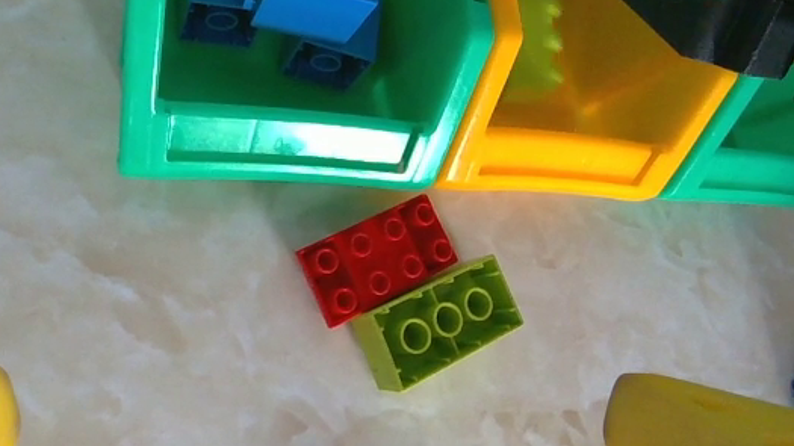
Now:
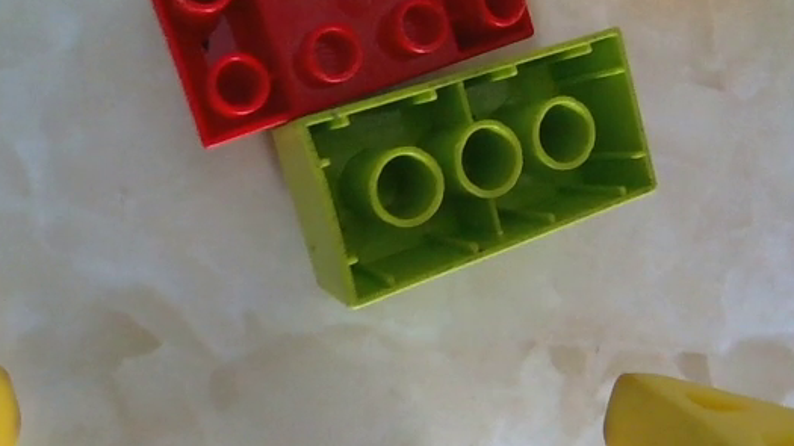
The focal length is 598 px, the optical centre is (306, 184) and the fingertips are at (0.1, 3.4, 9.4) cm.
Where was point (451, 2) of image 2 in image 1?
[421, 254]
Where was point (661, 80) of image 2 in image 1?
[523, 268]
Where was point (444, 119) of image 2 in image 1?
[426, 304]
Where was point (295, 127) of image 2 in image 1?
[366, 315]
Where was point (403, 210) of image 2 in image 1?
[415, 346]
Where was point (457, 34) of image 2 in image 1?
[426, 266]
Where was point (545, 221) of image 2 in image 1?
[476, 345]
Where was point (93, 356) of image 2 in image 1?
[278, 436]
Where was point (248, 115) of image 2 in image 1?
[349, 313]
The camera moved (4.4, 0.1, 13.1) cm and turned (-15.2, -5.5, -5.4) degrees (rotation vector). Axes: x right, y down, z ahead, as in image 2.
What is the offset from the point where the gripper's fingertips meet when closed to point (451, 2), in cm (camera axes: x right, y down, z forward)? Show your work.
Same point in image 1: (421, 254)
Lens distortion: small
Without the rotation = (421, 254) rotated by (15.2, 5.5, 5.4) degrees = (483, 108)
Disparity in y = 108 - 2 = 106 px
Pixels from centre = 108 - 184 = -76 px
Depth = (focal length × move down - pixels from centre × move ahead) / disparity = (598 × 0.1 - (-76) × 13.1) / 106 = (59.8 - (-995.6)) / 106 = 1055.4 / 106 = 10.0 cm
Right of the camera = (x - centre x) × depth / focal length = (451 - 306) × 10.0 / 598 = 2.4 cm
Down from the camera = (y - centre y) × depth / focal length = (2 - 184) × 10.0 / 598 = -3.0 cm
Offset = (right, down, depth) - fingertips = (2.4, -3.0, 10.0) - (0.1, 3.4, 9.4) = (2.3, -6.4, 0.6) cm
Would the fingertips close on that exact spot? no
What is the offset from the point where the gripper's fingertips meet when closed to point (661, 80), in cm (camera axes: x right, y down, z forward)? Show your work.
Same point in image 1: (523, 268)
Lens distortion: small
Without the rotation = (523, 268) rotated by (15.2, 5.5, 5.4) degrees = (587, 132)
Disparity in x = 587 - 661 = -74 px
Pixels from centre = 587 - 306 = 281 px
Depth = (focal length × move right - pixels from centre × move ahead) / disparity = (598 × 4.4 - 281 × 13.1) / (-74) = (2631.2 - 3681.1) / (-74) = -1049.9 / (-74) = 14.2 cm
Right of the camera ≈ 8.6 cm
Down from the camera ≈ -2.5 cm
Offset = (right, down, depth) - fingertips = (8.6, -2.5, 14.2) - (0.1, 3.4, 9.4) = (8.5, -5.9, 4.8) cm
Would the fingertips close on that exact spot? no
